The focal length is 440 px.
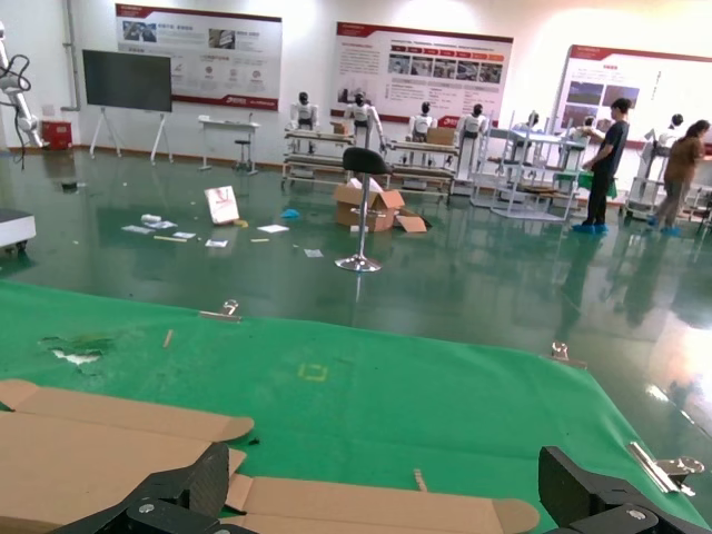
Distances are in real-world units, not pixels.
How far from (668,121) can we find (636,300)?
9.832 ft

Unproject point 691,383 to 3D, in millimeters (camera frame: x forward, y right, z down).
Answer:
(1992, 1540, 525)

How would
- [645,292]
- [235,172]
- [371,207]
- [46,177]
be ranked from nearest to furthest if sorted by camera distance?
[645,292], [371,207], [46,177], [235,172]

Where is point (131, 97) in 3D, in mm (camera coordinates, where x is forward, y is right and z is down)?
(5521, -2896, -2207)

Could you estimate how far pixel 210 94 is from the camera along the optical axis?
543.9 centimetres

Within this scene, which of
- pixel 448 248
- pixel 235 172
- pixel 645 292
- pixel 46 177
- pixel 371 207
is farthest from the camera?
pixel 235 172

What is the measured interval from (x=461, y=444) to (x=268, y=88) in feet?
18.284

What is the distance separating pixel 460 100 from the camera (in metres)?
5.079

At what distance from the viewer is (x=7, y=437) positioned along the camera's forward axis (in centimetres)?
42.9

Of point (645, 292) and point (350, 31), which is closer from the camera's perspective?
point (645, 292)

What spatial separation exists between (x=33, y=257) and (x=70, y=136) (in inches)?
147.90

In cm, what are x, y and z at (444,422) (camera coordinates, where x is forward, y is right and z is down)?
(54.9, 10.9, 19.3)

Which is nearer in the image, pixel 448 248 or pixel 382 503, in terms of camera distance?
pixel 382 503

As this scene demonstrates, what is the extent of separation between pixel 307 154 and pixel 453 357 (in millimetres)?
5222

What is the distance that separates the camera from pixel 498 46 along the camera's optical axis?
4.840 meters

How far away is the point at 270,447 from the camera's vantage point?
47.7 centimetres

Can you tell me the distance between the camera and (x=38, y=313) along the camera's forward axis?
71.0cm

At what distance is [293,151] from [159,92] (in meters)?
1.848

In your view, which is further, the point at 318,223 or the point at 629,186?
the point at 629,186

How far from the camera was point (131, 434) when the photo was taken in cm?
45.9

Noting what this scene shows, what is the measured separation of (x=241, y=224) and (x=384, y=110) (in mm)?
2416

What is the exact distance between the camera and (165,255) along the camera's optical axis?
3090mm

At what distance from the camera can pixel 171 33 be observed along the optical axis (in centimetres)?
524.7
